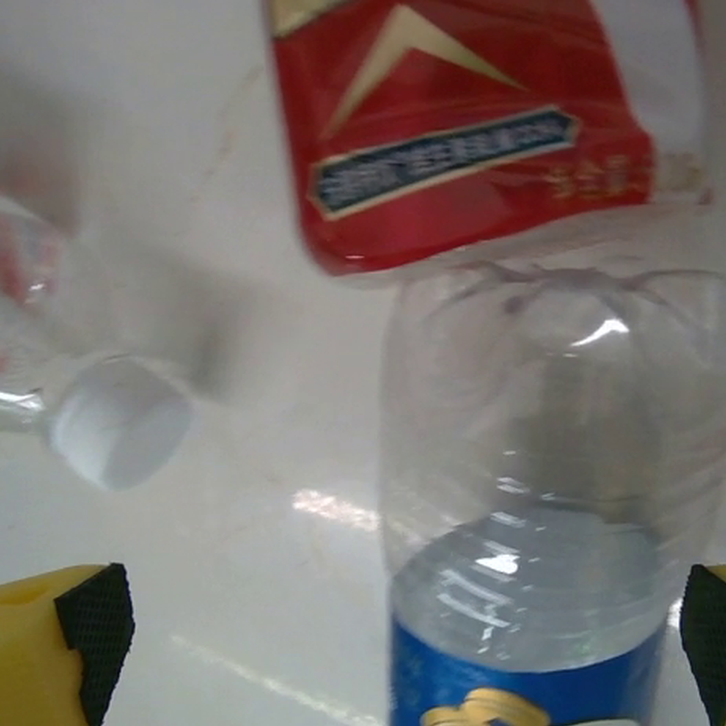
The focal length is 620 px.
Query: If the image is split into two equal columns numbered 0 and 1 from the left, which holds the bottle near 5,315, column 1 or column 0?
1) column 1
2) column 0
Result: 2
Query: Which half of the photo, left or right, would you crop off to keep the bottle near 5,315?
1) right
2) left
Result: 1
